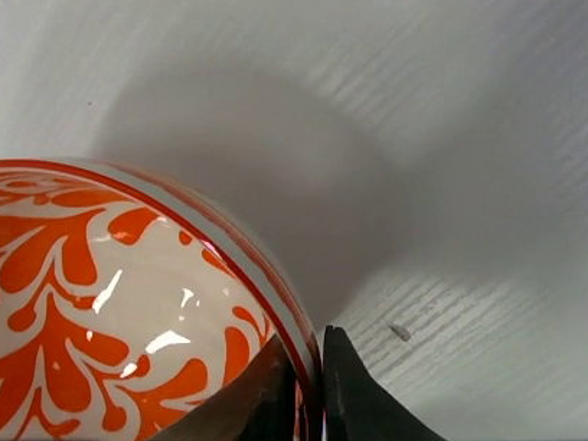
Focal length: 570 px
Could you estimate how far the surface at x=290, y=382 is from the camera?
0.116 m.
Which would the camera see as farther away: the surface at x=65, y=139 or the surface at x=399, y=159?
The surface at x=65, y=139.
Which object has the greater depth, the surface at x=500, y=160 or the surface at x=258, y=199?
The surface at x=258, y=199.
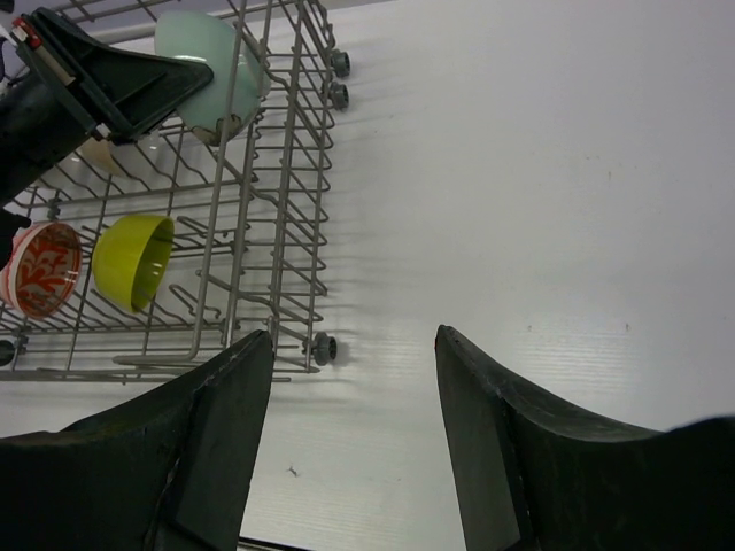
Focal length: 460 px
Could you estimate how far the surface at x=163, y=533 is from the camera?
0.073 m.
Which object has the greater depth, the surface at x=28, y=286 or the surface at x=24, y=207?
The surface at x=24, y=207.
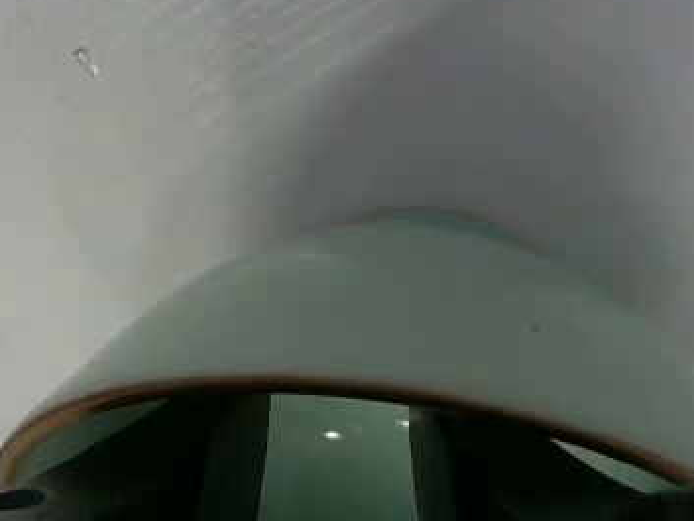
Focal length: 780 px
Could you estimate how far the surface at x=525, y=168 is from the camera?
0.128 m.
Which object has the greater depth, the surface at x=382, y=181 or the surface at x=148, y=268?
The surface at x=148, y=268.
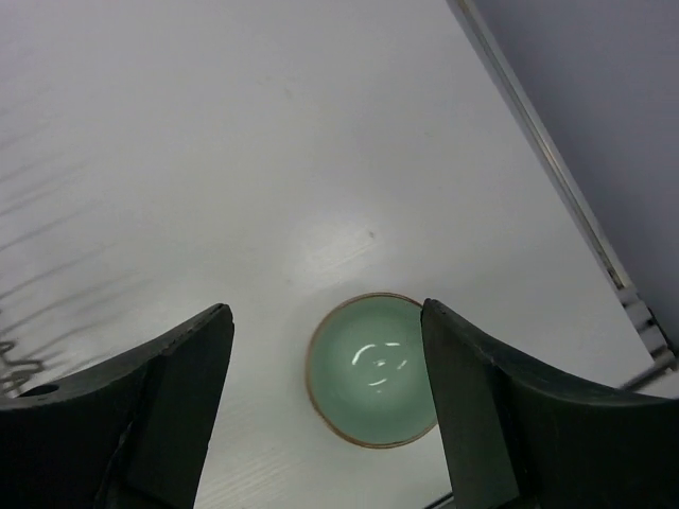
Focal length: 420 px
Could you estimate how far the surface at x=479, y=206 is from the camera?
0.417 m.
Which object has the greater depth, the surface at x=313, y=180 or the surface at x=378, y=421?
The surface at x=313, y=180.
